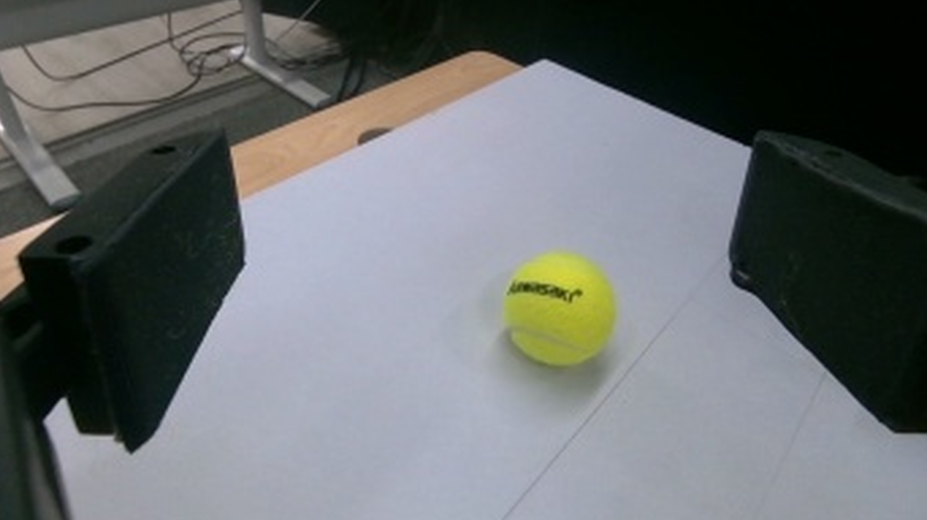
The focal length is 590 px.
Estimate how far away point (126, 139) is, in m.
1.716
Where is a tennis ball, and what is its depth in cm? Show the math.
Position in the image: (559, 310)
Edges: (559, 253), (559, 364)
Apparent span = 364 − 253 = 111 px
Real span ≈ 6.3 cm
Depth = focal length × real span / apparent span = 590 × 6.3 / 111 = 33.5 cm
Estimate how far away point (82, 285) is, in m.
0.062
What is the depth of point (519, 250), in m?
0.442
